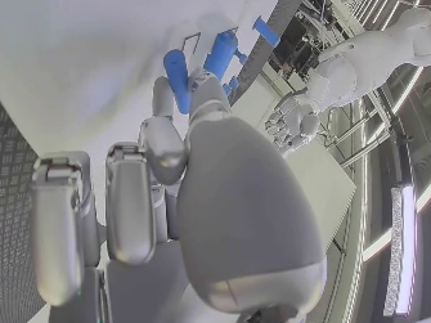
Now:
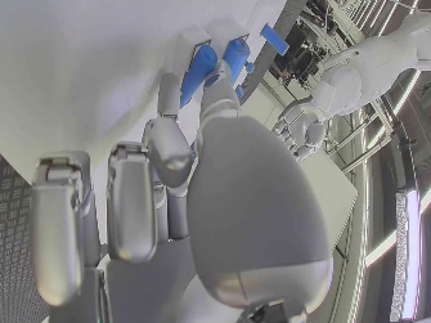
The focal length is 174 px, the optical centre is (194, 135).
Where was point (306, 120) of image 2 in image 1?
[301, 111]
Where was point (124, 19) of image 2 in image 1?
[121, 18]
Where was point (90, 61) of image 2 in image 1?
[93, 53]
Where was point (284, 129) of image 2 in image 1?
[280, 120]
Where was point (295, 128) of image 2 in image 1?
[290, 118]
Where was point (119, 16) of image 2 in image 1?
[117, 15]
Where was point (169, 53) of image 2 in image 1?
[161, 46]
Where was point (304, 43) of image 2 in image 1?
[304, 36]
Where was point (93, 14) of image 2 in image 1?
[95, 15]
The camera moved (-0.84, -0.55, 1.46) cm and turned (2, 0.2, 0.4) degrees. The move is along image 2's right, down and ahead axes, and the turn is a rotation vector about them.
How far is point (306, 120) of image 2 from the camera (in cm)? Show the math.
In image 1: (301, 111)
Lens distortion: too large to triangulate
Estimated depth ≈ 35.9 cm
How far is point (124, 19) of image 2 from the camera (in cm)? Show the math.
In image 1: (121, 18)
Lens distortion: too large to triangulate
Estimated depth ≈ 6.8 cm
